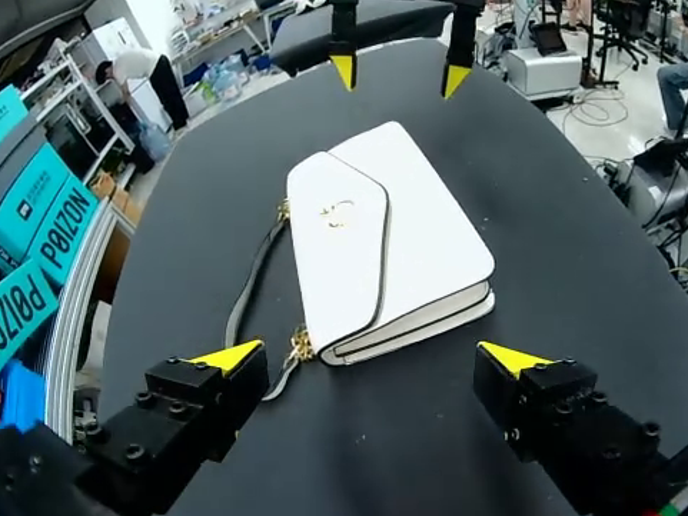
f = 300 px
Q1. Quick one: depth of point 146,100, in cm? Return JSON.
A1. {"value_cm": 280.7}

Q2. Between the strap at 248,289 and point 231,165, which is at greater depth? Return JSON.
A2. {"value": "point 231,165"}

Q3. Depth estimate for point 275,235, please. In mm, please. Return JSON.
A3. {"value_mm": 343}

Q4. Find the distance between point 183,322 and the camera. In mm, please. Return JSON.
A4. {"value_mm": 320}

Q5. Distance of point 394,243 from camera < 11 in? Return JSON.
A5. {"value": true}

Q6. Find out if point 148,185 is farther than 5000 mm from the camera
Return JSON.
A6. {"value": false}

